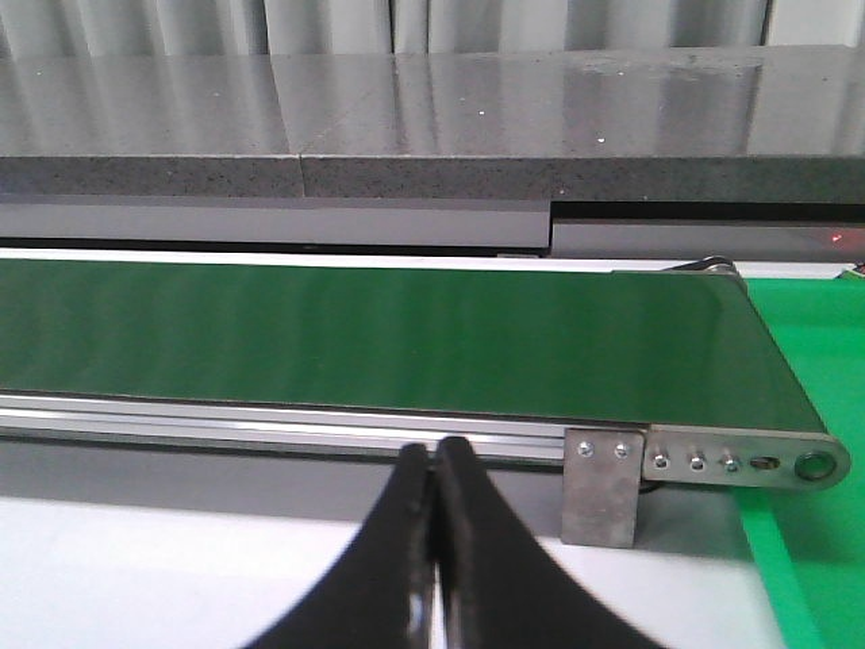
Need the left-right offset of the metal bracket wrt the fingertips. (Unit: centimeters) 7.2 cm to the right.
Along the line the hand is pointing, how far ahead of the fingertips does the metal bracket lie? (Unit: centimeters) 15.2 cm.
